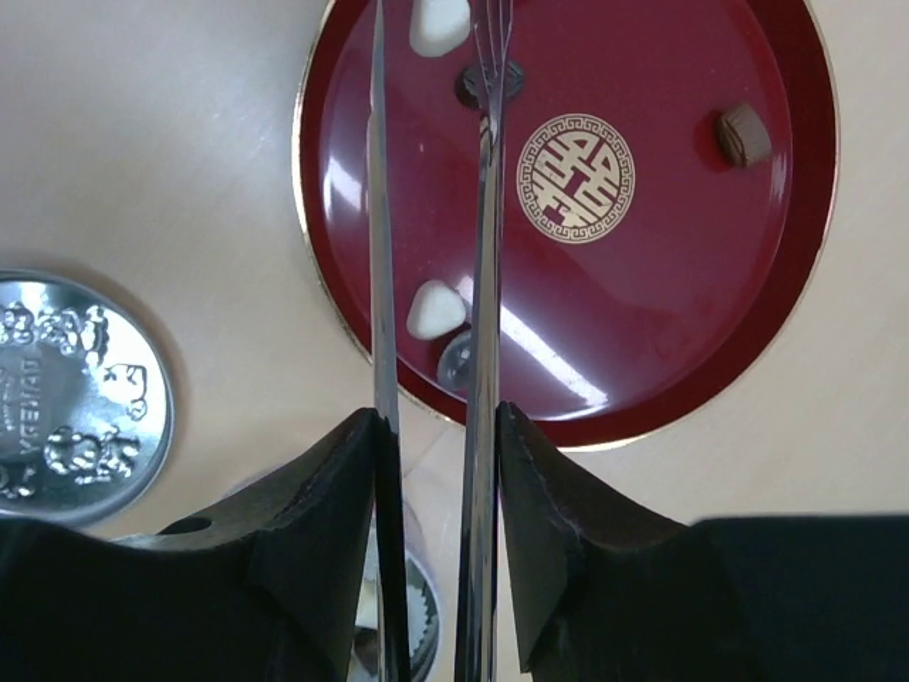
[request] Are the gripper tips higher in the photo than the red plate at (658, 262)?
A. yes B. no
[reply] B. no
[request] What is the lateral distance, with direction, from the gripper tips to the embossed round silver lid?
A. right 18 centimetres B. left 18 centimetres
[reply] B. left 18 centimetres
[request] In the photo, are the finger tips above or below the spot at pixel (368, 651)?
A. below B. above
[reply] B. above
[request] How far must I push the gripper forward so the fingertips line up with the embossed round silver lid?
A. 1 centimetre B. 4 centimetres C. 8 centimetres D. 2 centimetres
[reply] C. 8 centimetres
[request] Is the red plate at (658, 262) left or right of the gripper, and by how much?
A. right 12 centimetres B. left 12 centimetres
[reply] A. right 12 centimetres
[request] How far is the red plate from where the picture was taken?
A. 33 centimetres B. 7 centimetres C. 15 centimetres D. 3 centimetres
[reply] A. 33 centimetres
